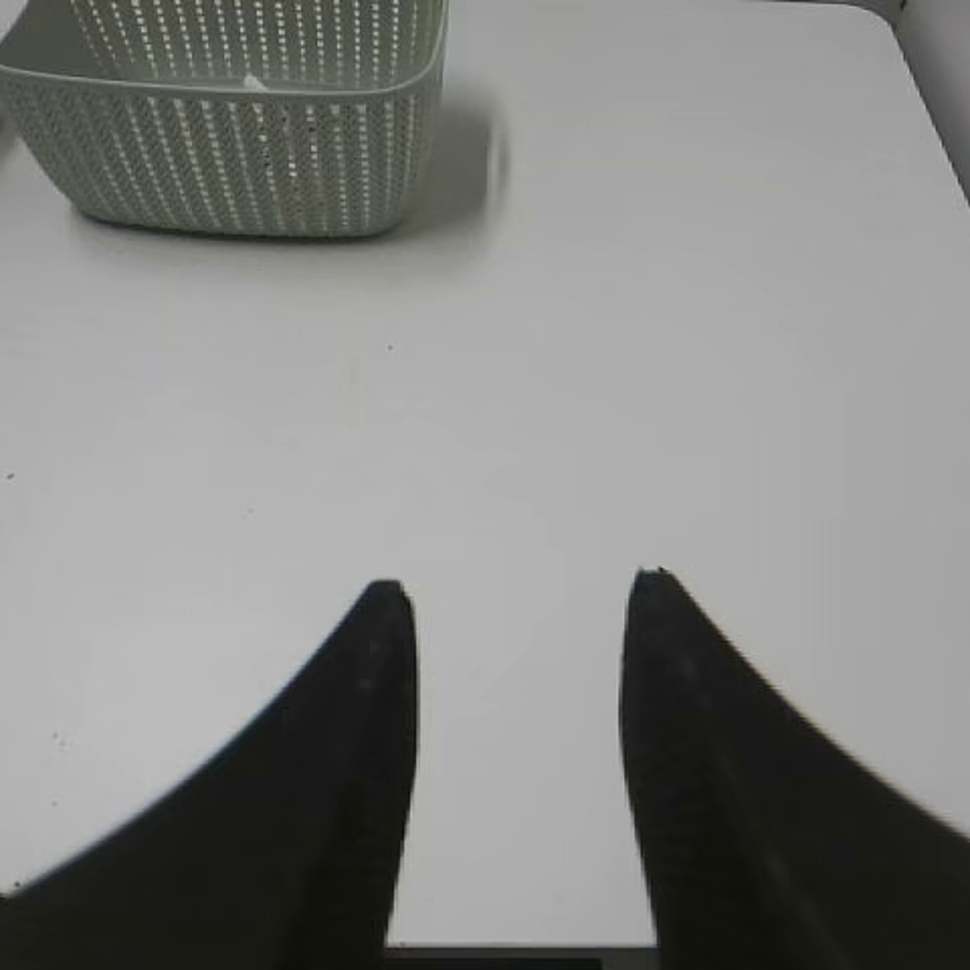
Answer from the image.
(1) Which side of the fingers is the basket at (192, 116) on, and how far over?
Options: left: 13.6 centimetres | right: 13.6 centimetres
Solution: left: 13.6 centimetres
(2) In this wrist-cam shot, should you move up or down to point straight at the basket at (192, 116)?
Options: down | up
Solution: up
